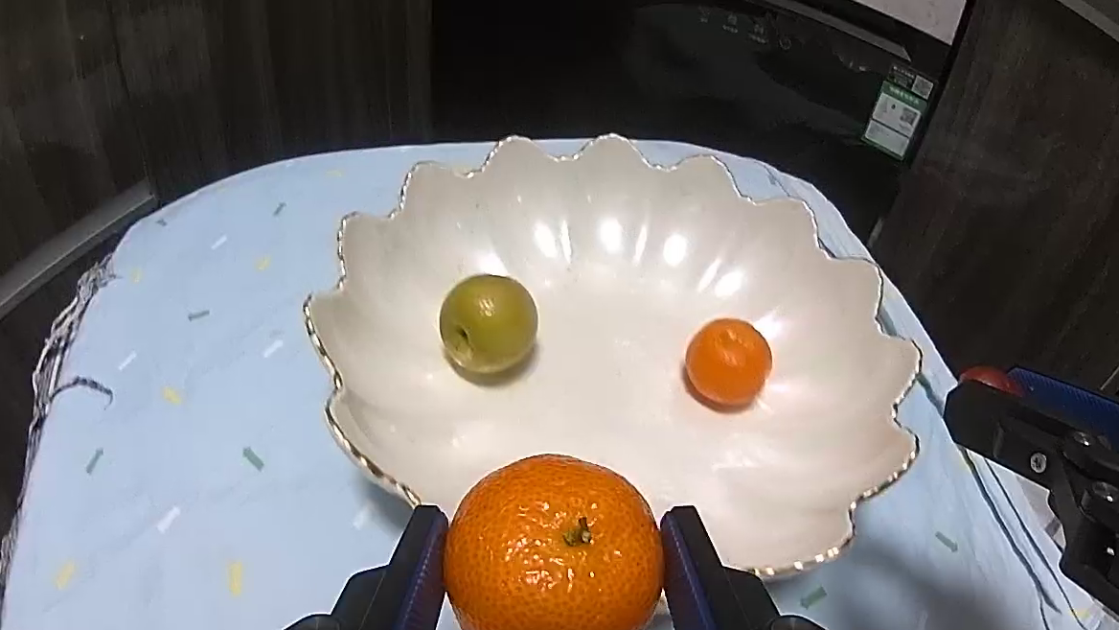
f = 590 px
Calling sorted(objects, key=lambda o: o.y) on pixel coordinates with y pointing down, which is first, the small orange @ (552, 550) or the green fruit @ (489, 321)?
the green fruit

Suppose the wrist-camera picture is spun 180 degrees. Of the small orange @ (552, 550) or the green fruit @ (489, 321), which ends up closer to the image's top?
the small orange

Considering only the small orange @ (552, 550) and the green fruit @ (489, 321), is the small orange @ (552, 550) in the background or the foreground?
the foreground

